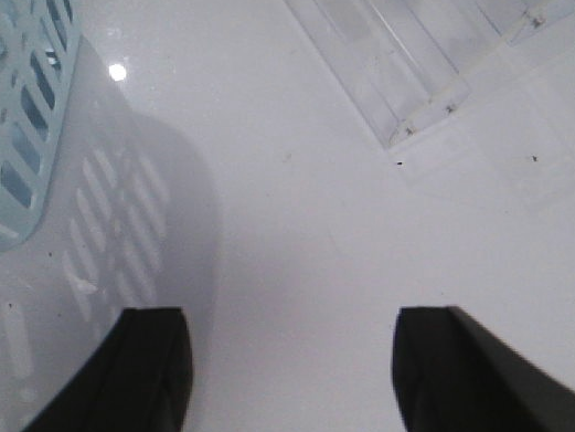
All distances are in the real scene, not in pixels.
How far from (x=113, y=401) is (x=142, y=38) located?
0.318 metres

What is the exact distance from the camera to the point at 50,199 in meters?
0.323

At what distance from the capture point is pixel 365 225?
33.4cm

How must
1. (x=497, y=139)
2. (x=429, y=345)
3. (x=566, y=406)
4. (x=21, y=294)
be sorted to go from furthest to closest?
(x=497, y=139)
(x=21, y=294)
(x=429, y=345)
(x=566, y=406)

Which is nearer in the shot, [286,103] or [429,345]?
[429,345]

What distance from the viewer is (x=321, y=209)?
1.099ft

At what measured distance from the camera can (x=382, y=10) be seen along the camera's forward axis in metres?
0.380

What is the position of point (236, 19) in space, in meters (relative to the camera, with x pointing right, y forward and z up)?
(-0.035, 0.369, 0.134)

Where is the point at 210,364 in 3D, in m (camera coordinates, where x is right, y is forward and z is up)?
(-0.043, 0.304, -0.082)

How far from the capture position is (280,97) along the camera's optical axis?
35.5 cm

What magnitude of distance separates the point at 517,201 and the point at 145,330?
0.299 m

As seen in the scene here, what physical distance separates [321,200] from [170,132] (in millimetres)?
105

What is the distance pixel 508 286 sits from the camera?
0.331m

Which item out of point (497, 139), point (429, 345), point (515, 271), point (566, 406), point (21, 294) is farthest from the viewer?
point (497, 139)

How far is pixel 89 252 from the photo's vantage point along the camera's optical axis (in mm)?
316

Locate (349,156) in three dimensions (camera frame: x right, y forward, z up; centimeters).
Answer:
(3.9, 34.7, 3.8)

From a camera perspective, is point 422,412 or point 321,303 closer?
point 422,412

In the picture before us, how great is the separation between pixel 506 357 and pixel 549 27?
0.366m

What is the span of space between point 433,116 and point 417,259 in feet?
0.315

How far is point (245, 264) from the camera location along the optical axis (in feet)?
1.054

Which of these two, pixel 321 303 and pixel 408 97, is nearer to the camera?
pixel 321 303

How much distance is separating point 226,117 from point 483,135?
0.168m

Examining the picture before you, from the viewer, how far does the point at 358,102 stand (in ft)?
1.175
